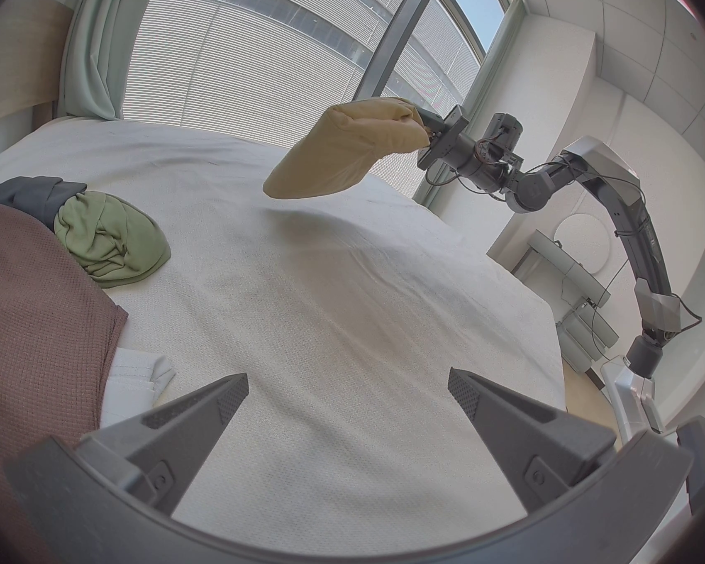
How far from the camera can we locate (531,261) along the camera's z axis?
1.902m

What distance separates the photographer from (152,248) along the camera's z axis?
5.99 inches

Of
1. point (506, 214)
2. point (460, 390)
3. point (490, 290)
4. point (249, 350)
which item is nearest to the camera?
point (460, 390)

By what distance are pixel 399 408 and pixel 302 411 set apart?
86mm

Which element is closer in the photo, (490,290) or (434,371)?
(434,371)

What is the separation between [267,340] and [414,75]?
6.067ft

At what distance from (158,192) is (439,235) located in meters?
0.822

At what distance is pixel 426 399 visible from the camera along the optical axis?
0.632ft

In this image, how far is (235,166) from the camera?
43.9 cm

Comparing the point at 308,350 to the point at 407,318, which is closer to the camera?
the point at 308,350

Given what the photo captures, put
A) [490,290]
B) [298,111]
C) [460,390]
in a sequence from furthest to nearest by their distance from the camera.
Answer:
[298,111] > [490,290] > [460,390]

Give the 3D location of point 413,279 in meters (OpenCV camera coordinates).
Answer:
(0.108, -0.003, 0.375)

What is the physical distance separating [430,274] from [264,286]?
1.096 ft

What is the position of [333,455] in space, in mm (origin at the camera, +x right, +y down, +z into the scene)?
(-12, 118, 124)

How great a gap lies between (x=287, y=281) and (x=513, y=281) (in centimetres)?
94.2

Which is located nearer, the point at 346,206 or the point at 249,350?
the point at 249,350

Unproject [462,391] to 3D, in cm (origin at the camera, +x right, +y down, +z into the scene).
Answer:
(4.8, 4.8, 8.2)

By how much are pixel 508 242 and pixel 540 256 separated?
38.6cm

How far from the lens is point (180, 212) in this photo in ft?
0.750

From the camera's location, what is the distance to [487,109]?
1420 mm

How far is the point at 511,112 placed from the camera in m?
1.300

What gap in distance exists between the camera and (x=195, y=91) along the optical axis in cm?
60.8

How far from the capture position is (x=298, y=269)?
256mm
